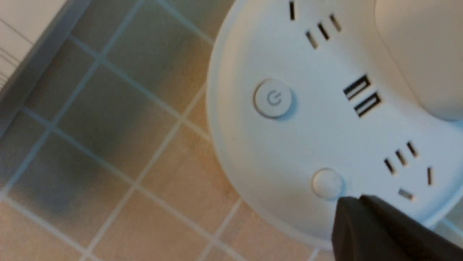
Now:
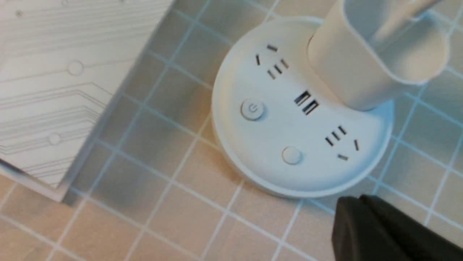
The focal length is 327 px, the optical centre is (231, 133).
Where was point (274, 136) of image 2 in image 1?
[302, 147]
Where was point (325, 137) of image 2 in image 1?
[385, 158]
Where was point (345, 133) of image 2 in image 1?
[415, 155]
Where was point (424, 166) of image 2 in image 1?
out of view
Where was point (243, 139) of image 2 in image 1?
[252, 146]
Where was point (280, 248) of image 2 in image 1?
out of view
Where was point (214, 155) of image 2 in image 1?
[203, 153]
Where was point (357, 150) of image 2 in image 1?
[429, 184]
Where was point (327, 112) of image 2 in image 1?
[393, 115]
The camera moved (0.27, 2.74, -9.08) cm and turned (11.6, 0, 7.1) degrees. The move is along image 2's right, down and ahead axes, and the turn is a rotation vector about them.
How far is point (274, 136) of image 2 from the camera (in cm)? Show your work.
Same point in image 1: (302, 147)
Lens distortion: small
Without the rotation = (302, 147) rotated by (-11.6, 0, -7.1) degrees = (309, 205)
Disparity in y = 205 − 136 = 69 px
Pixels from centre = 205 − 133 = 72 px
Depth = (focal length × move down − pixels from centre × move ahead) ÷ disparity = (327 × 2.74 − 72 × (-9.08)) ÷ 69 = (895.98 − (-653.76)) ÷ 69 = 1549.74 ÷ 69 = 22.5 cm
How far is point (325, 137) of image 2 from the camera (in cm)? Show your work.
Same point in image 1: (385, 158)
Lens distortion: small
Without the rotation = (385, 158) rotated by (-11.6, 0, -7.1) degrees = (396, 206)
Disparity in x = 396 − 325 = 71 px
Pixels from centre = 396 − 231 = 165 px
Depth = (focal length × move right − pixels from centre × move ahead) ÷ disparity = (327 × 0.27 − 165 × (-9.08)) ÷ 71 = (88.29 − (-1498.2)) ÷ 71 = 1586.49 ÷ 71 = 22.3 cm
